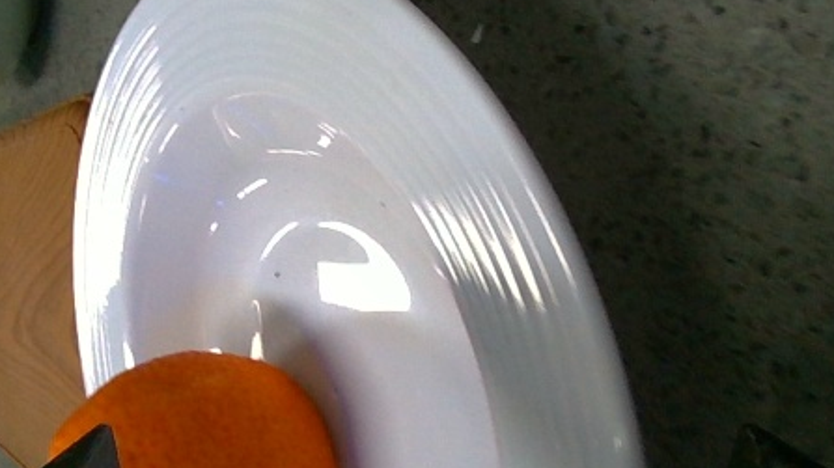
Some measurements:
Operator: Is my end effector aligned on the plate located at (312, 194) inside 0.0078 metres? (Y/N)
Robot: N.
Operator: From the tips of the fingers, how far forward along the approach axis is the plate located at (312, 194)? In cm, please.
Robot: Approx. 9.9 centimetres.
